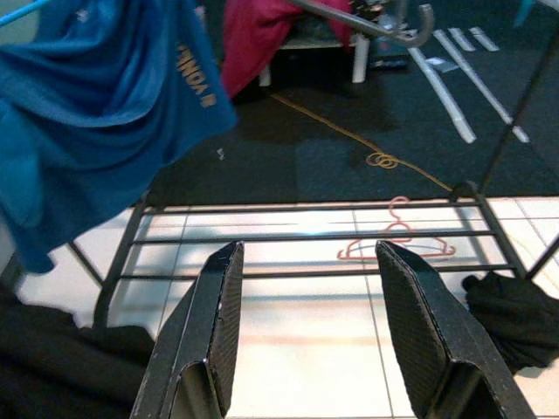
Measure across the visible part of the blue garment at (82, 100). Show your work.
Real size: about 25.2 cm
Endpoints: (36, 41), (148, 184)
Apparent size = sqrt((148 - 36)^2 + (184 - 41)^2) = 182 px
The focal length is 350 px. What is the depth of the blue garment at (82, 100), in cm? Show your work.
Depth = focal length * real size / apparent size = 350 * 25.2 / 182 = 48.5 cm
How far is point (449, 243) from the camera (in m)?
1.06
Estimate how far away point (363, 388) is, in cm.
80.8
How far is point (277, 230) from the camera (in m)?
1.12
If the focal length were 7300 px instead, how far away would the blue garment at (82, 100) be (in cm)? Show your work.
Depth = focal length * real size / apparent size = 7300 * 25.2 / 182 = 1010.8 cm
